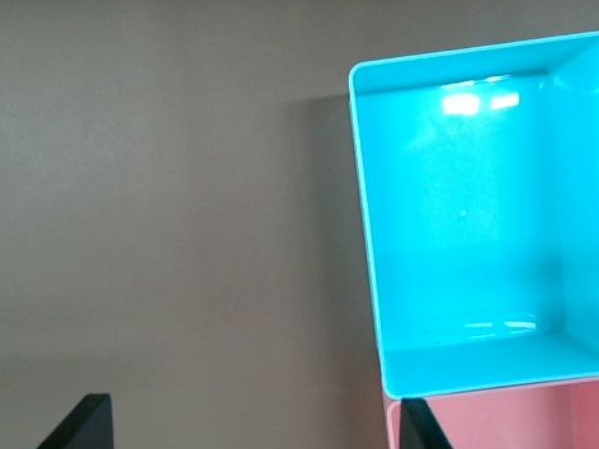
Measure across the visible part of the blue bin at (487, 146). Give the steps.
True size ≈ 32.1 cm
Edges: (479, 47), (517, 384)
Size in the image = √((517 - 479)² + (384 - 47)²) = 339 px
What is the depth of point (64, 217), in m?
0.559
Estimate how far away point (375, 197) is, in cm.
54.9
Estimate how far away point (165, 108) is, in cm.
54.5
